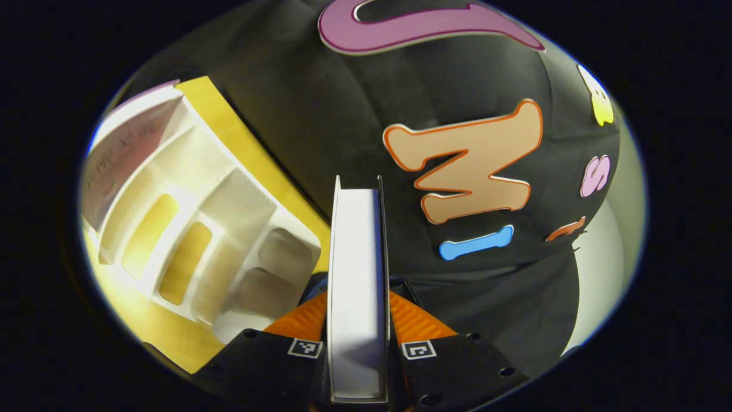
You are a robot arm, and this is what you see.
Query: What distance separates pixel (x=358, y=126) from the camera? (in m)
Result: It's 0.303 meters away.
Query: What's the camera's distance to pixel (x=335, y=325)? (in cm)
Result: It's about 8.6 centimeters away.
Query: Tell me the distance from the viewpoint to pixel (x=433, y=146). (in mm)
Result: About 290 millimeters from the camera.
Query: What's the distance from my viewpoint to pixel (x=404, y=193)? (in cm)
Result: It's roughly 40.7 centimeters from the lens.
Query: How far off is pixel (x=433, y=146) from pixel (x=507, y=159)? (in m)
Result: Straight line: 0.149 meters.
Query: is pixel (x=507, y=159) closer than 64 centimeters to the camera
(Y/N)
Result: Y
